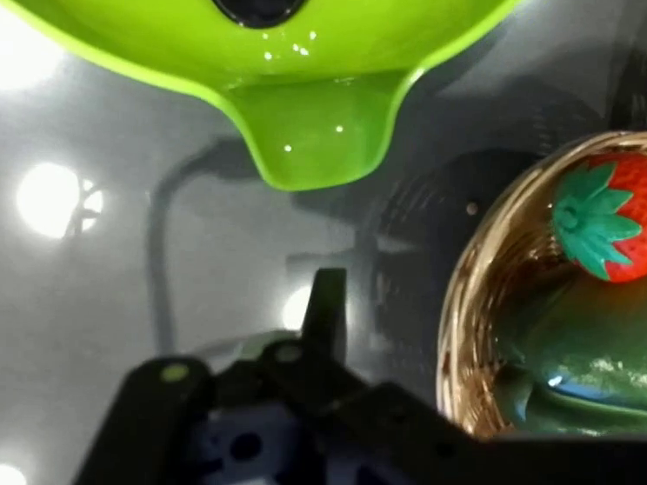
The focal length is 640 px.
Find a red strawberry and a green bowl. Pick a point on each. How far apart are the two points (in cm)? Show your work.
Red strawberry: pixel (621, 203), depth ≈ 20.7 cm
Green bowl: pixel (308, 79), depth ≈ 19.8 cm
Difference across the image ≈ 10.7 cm
Depth difference = 20.7 − 19.8 = 0.9 cm
Straight-line distance = √(difference across the image² + depth difference²) = √(10.7² + 0.9²) = 10.7 cm
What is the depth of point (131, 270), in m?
0.237
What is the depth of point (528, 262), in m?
0.279
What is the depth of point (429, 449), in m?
0.084
